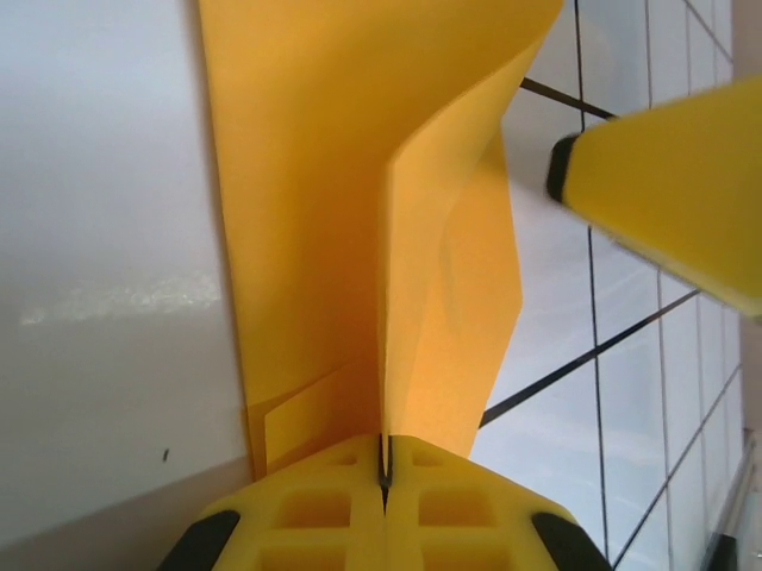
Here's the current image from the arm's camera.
Homework: given the wrist camera view, must the robot's hand move up or down to point directly at the thin orange-yellow paper sheet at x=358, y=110? Answer: up
How far must you still advance to be level with the thin orange-yellow paper sheet, in centimetres? Answer: 4
